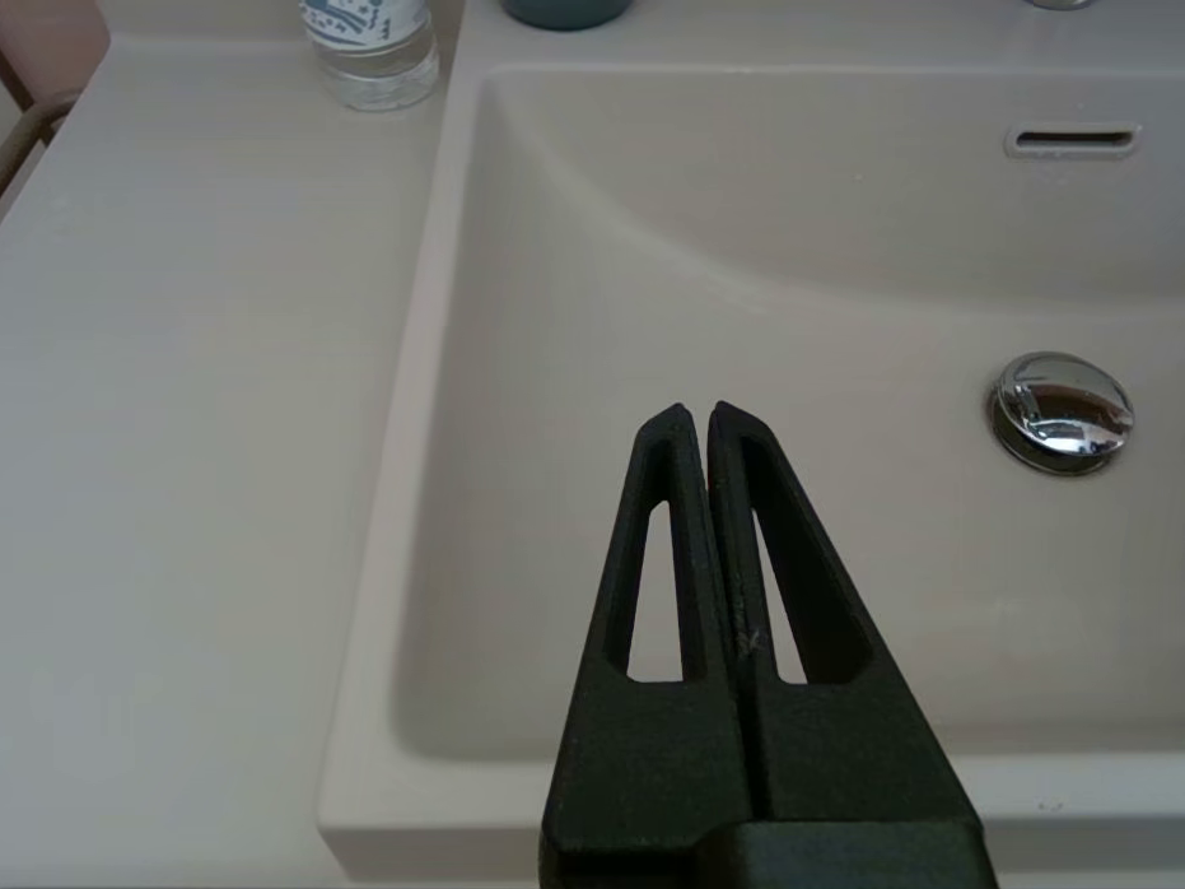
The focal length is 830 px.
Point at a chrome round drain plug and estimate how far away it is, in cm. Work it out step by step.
Location: (1059, 405)
Edge pixels: (1001, 375), (1117, 453)
Size in the image = √((1117 − 1001)² + (453 − 375)²) = 140 px
Physical size ≈ 6.9 cm
Depth = focal length × physical size ÷ size in the image = 830 × 6.9 ÷ 140 = 40.9 cm
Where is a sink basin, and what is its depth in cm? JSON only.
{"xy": [747, 224], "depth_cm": 45.4}
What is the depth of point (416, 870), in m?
0.23
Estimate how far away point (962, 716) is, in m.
0.36
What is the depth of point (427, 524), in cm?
25.8
